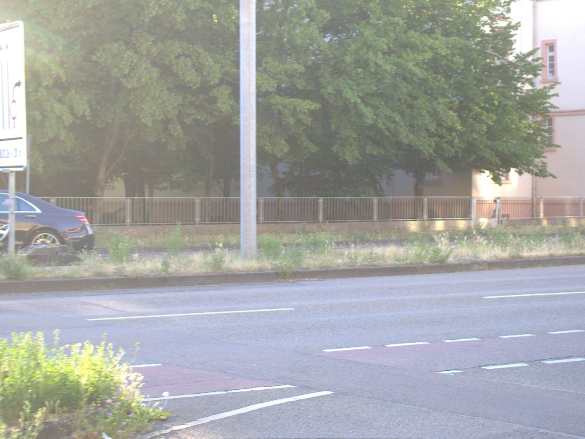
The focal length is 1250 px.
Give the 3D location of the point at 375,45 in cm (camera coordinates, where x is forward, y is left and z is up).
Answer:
(3824, -253, 526)

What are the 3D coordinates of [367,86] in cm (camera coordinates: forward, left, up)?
(3716, -223, 393)

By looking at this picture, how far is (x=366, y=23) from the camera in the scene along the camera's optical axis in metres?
41.1

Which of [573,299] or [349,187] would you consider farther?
[349,187]

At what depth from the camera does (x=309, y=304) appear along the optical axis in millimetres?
15669

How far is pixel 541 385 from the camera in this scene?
391 inches

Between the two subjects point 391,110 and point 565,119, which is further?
point 565,119

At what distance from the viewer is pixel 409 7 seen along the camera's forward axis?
1630 inches

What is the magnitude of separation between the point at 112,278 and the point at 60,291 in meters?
0.78

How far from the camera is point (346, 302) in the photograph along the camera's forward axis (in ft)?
52.4

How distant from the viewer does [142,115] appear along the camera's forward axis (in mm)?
37717

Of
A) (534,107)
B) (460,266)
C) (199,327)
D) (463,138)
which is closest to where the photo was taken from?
(199,327)

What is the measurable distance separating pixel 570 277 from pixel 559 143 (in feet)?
90.8

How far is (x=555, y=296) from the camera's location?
1712cm

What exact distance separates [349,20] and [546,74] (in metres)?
7.33

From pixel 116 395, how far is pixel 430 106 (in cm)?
3241

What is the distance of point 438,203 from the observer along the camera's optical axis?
44.7 meters

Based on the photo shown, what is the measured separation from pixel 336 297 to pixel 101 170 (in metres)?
27.4

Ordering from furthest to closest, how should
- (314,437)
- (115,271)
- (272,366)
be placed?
(115,271), (272,366), (314,437)

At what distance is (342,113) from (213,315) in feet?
77.5

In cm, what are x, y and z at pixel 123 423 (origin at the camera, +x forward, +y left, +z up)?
(774, 104, -125)

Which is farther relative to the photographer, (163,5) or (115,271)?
(163,5)

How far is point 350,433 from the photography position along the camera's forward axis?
7.95m
